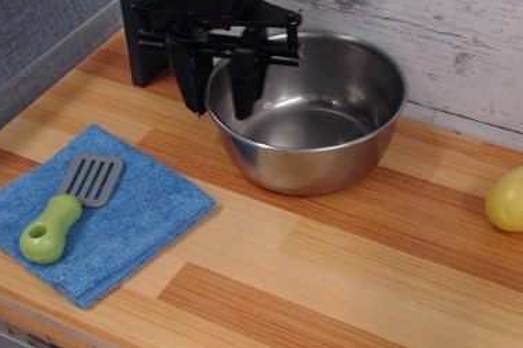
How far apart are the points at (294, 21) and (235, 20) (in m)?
0.03
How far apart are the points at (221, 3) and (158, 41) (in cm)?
5.7
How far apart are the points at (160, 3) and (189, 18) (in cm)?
2.6
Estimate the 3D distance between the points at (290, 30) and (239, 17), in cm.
2.9
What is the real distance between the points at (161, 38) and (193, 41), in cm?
2.1
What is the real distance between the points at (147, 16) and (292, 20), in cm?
9.2
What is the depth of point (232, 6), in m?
0.47
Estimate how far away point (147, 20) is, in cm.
50.0
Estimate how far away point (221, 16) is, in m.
0.47
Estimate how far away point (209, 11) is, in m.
0.47
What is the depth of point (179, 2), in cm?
49.3
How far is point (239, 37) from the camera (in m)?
0.49
